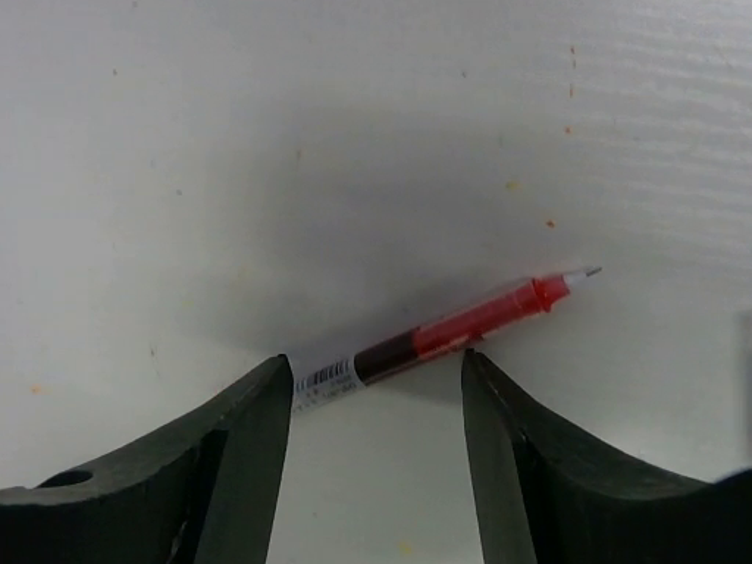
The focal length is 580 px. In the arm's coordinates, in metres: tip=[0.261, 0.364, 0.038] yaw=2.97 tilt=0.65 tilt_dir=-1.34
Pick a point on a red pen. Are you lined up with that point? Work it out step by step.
Red pen: pixel (438, 338)
Going straight down, the gripper lands at: (384, 358)
Error right in the image ≈ 0.015 m
Error up in the image ≈ 0.008 m
Image right, in the arm's axes = (cos(yaw), sin(yaw)) = (cos(2.97), sin(2.97)) = (-0.985, 0.171)
Image up, in the arm's axes = (-sin(yaw), cos(yaw)) = (-0.171, -0.985)
Move = error right · image right + error up · image up = 0.015 · (-0.985, 0.171) + 0.008 · (-0.171, -0.985) = (-0.016, -0.005) m
Goal = tip + move = (0.261, 0.364) + (-0.016, -0.005) = (0.245, 0.359) m
Distance to move = √((-0.016)² + (-0.005)²) = 0.017 m
Lined up (within 0.02 m)? 0.017 < 0.02, so yes
